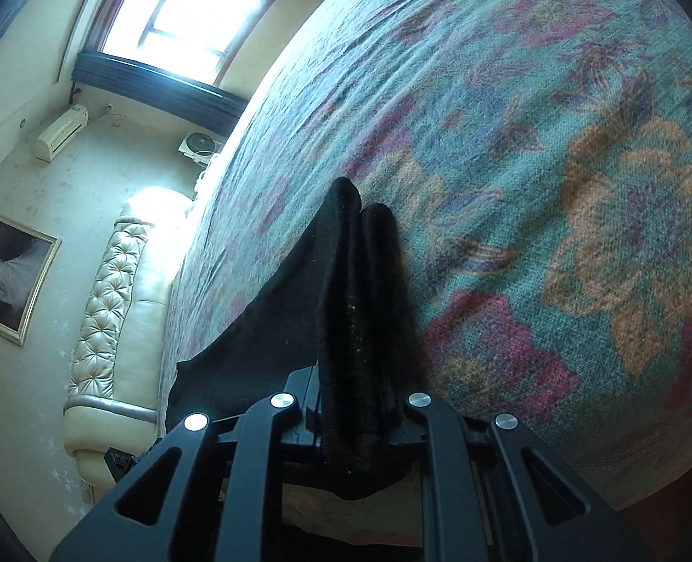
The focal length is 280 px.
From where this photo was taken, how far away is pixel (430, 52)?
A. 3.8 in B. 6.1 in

B. 6.1 in

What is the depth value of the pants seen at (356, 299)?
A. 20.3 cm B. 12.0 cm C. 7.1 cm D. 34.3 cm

B. 12.0 cm

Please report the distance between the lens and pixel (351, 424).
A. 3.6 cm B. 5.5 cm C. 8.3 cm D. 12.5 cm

C. 8.3 cm

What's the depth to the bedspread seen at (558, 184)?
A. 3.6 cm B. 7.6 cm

B. 7.6 cm

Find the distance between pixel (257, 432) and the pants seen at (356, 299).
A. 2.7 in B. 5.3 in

A. 2.7 in

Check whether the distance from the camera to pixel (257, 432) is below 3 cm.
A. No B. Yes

A. No

